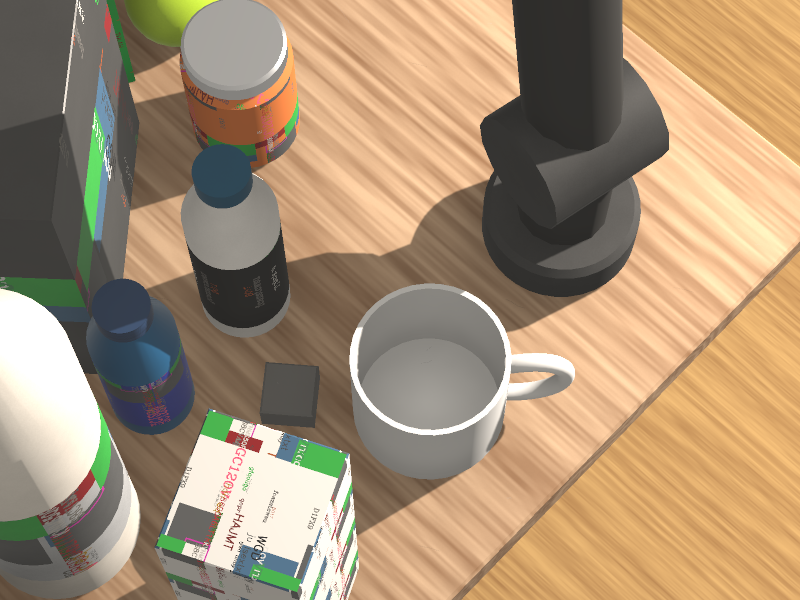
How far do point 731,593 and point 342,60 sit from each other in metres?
0.960

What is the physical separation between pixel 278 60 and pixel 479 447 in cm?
24.1

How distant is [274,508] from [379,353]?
25.0 centimetres

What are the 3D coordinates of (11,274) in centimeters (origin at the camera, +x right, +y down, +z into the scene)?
(-19.6, -1.3, 99.5)

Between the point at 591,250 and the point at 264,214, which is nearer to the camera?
the point at 264,214

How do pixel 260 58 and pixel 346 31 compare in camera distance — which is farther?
pixel 346 31

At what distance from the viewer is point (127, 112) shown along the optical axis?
3.749 ft

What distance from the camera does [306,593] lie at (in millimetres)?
897

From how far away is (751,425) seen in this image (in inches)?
80.40

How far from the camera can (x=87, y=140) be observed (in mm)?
1018

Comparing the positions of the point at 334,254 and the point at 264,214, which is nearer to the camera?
the point at 264,214

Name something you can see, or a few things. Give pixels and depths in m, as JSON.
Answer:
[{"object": "block", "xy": [290, 394], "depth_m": 1.102}, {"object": "bottle", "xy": [235, 243], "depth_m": 1.023}]

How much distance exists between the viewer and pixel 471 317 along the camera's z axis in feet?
3.551

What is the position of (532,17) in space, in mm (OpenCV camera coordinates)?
(63, -134, 935)

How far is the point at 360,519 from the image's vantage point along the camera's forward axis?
1096 millimetres

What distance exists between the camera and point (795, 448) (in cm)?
203.3

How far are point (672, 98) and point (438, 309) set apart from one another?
219mm

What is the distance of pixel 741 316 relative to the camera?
6.851ft
